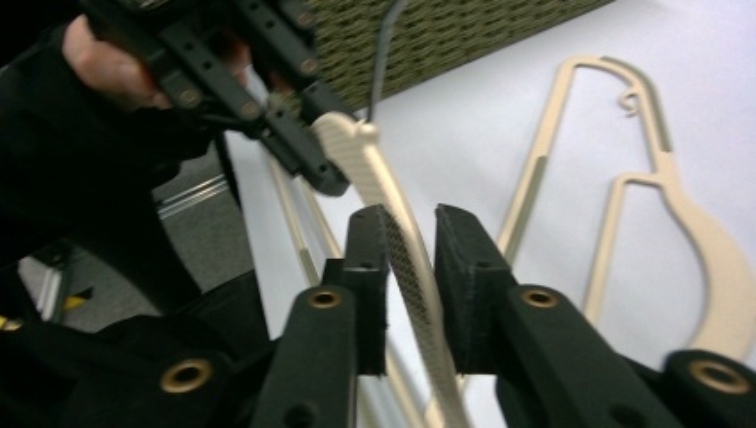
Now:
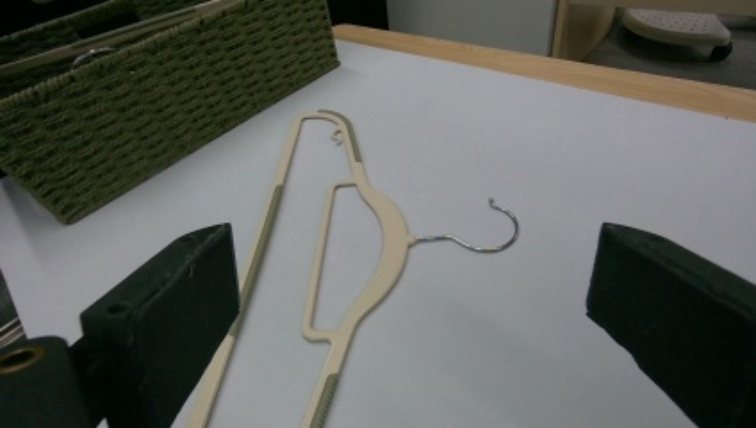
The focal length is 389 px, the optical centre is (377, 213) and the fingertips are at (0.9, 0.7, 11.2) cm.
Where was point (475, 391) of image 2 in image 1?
out of view
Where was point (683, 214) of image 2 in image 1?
out of view
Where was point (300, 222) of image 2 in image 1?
[569, 217]
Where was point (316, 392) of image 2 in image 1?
out of view
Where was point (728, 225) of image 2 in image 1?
out of view
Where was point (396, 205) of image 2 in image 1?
[731, 239]
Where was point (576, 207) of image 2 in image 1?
out of view
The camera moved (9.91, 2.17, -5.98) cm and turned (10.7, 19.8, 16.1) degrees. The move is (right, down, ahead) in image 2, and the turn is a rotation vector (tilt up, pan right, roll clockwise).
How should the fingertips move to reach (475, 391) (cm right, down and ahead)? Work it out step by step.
Match in image 1: out of view, so can't triangulate
Depth: about 20.7 cm
Right of the camera = (x - centre x) * depth / focal length = (475 - 377) * 20.7 / 389 = 5.2 cm
Down from the camera = (y - centre y) * depth / focal length = (391 - 213) * 20.7 / 389 = 9.5 cm
Offset = (right, down, depth) - fingertips = (5.2, 9.5, 20.7) - (0.9, 0.7, 11.2) = (4.3, 8.8, 9.5) cm
Between the fingers? no
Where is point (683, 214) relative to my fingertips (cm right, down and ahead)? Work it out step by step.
Match in image 1: out of view, so can't triangulate
Depth: about 26.5 cm
Right of the camera: about 21.1 cm
Down from the camera: about 0.1 cm
Offset = (right, down, depth) - fingertips = (21.1, 0.1, 26.5) - (0.9, 0.7, 11.2) = (20.2, -0.6, 15.3) cm
Between the fingers? no
